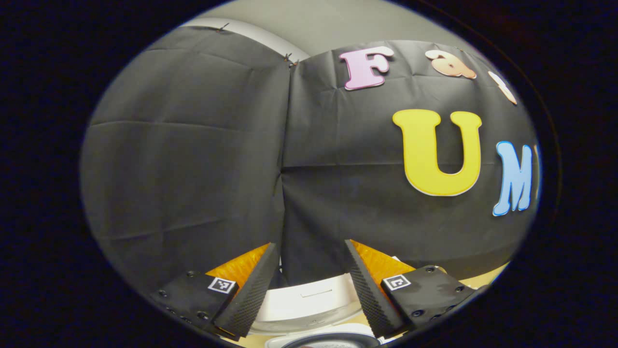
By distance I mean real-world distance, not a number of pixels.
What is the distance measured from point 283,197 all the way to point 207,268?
0.570 metres

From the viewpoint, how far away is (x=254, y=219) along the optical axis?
658 mm

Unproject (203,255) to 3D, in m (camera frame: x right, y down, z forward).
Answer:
(-0.411, 0.353, 0.416)

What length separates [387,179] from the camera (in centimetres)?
50.8

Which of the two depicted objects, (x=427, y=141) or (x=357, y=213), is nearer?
(x=427, y=141)

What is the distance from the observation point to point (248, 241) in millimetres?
614

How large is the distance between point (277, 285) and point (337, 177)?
85.4 centimetres

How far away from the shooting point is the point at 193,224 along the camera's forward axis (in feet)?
1.349

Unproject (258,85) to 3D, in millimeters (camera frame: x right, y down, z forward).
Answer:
(-275, -539, 658)

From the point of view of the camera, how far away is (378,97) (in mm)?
522

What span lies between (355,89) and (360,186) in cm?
50.0

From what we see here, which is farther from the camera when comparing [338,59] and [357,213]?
[338,59]

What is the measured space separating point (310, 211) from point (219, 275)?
631 millimetres

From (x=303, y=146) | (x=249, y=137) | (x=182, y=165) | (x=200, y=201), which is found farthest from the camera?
(x=303, y=146)

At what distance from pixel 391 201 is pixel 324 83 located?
74.0cm

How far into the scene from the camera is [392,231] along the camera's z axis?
48.6 centimetres

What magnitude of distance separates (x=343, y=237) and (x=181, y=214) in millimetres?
636

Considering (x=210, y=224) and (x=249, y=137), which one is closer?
(x=210, y=224)

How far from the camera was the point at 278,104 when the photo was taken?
799 mm

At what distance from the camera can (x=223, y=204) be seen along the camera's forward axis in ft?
1.738

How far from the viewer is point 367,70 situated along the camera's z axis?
54.7 cm

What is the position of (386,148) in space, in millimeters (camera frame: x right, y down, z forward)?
(282, -111, 508)

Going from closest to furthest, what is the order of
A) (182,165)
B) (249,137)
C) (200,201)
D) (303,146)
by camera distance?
(182,165) → (200,201) → (249,137) → (303,146)
